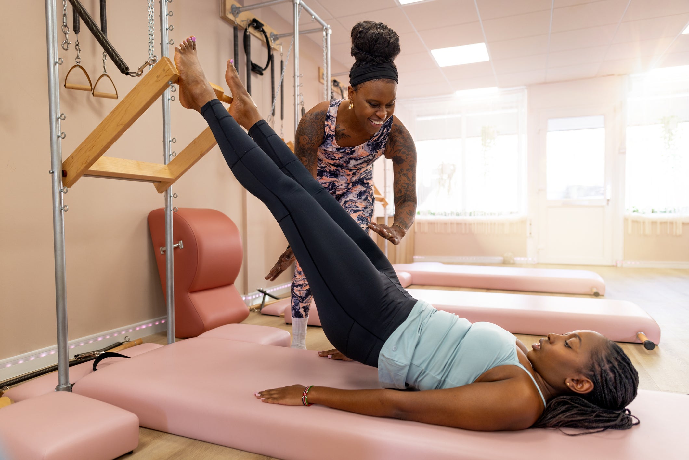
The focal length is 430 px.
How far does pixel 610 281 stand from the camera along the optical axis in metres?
4.50

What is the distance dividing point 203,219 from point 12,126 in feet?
3.24

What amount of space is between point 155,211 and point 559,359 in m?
2.22

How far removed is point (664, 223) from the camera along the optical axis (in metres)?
5.49

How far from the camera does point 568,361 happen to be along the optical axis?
39.6 inches

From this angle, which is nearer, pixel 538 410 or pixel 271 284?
pixel 538 410

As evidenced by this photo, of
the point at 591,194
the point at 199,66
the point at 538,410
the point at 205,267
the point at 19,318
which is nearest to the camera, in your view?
the point at 538,410

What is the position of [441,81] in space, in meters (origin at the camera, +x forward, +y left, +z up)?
(5.85, -1.33, 2.04)

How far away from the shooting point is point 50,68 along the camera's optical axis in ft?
4.46

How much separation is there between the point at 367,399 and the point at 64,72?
2114mm

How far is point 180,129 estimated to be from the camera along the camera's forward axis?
283 centimetres

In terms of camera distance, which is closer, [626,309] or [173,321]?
[173,321]

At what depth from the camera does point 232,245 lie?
2605mm

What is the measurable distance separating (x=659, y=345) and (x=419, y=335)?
192 cm

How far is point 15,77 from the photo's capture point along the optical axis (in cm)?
183

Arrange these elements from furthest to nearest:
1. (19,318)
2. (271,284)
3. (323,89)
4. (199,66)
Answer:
(323,89)
(271,284)
(19,318)
(199,66)

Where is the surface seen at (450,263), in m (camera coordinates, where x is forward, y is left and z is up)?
(6.38, -1.59, -0.50)

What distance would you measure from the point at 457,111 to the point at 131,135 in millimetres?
5106

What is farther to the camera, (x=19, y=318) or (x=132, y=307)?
(x=132, y=307)

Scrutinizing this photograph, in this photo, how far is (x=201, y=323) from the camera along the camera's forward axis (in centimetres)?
237

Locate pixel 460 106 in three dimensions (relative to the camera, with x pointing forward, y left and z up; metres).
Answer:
(6.41, -1.74, 1.86)

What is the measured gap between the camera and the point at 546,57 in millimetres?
5008

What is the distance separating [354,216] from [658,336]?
6.05ft
